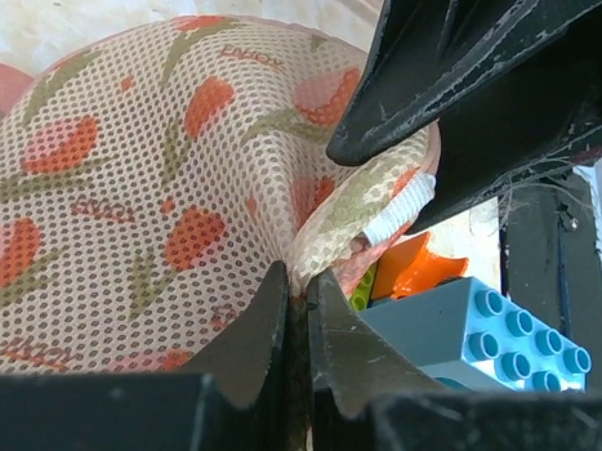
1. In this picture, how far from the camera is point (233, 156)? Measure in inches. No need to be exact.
6 inches.
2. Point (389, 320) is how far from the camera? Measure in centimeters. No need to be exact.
22 centimeters.
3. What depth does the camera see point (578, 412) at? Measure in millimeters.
33 millimeters.
